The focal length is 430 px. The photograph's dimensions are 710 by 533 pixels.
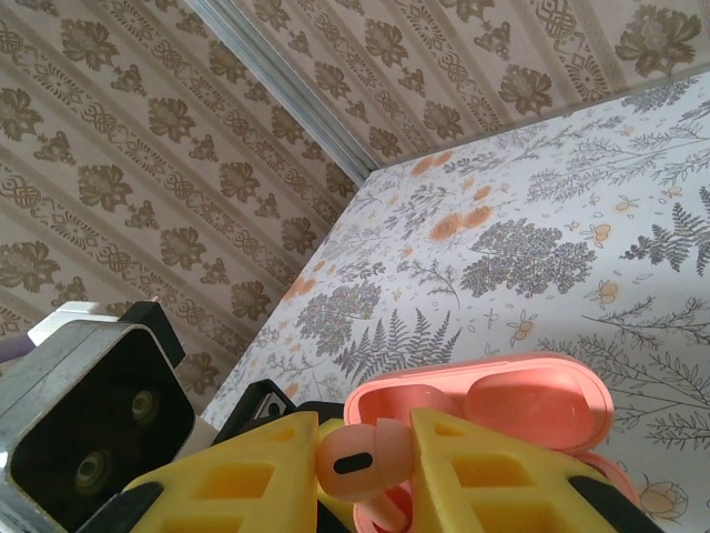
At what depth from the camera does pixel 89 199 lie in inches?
23.45

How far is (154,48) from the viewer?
639 millimetres

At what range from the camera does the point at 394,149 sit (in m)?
0.758

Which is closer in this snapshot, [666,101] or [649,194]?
[649,194]

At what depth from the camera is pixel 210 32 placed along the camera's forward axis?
684 millimetres

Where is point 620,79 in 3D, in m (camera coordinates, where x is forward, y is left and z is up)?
(0.448, -0.275, 0.195)

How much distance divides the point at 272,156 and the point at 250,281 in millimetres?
218

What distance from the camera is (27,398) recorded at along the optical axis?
88mm

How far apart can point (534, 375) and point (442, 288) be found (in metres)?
0.328

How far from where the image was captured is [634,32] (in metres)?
0.407

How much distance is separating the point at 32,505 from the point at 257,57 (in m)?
0.738

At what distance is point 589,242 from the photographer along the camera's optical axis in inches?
13.05

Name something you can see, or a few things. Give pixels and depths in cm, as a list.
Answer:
- open case (533, 404): 9.8 cm

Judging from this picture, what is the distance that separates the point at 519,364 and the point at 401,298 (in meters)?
0.363

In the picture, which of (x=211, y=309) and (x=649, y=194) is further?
(x=211, y=309)

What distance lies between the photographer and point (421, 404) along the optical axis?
0.342 feet

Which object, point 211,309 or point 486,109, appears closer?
point 486,109

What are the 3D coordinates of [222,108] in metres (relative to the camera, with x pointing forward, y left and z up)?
(0.696, 0.219, 0.254)
